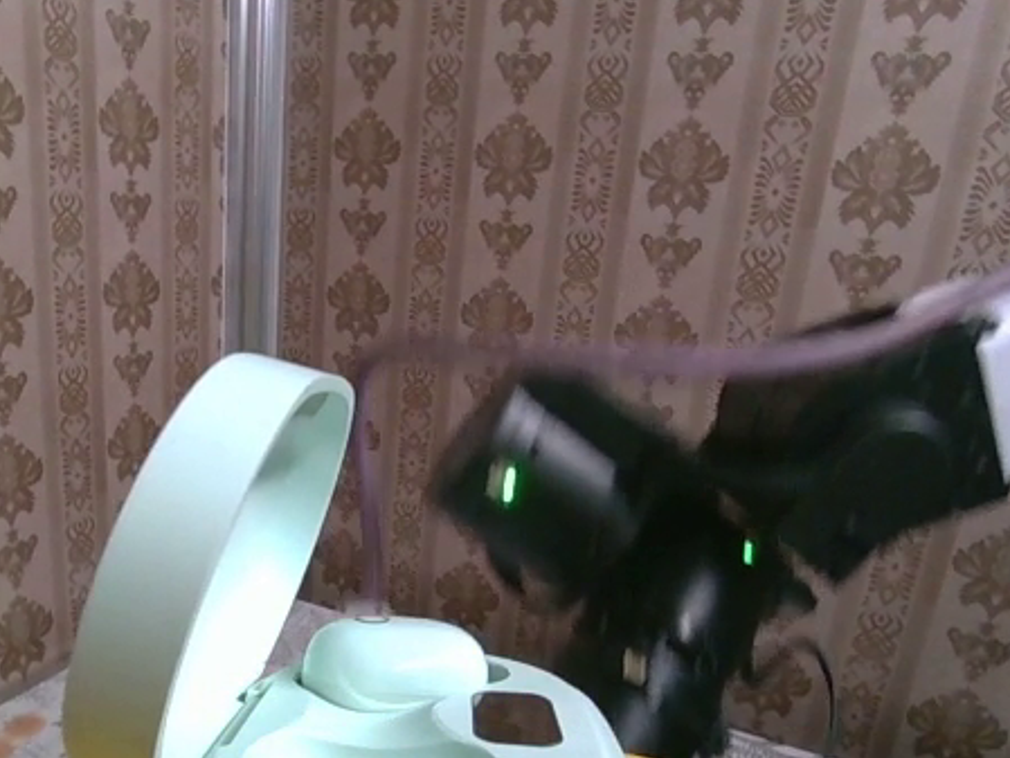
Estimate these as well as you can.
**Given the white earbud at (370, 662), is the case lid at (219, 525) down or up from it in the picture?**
Up

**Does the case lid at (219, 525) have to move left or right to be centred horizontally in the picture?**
Right

